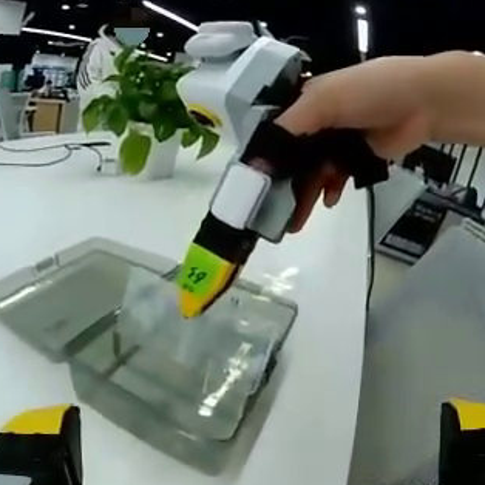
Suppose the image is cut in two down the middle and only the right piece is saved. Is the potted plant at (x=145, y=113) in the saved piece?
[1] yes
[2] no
2
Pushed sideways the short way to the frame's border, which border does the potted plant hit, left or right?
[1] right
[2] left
2
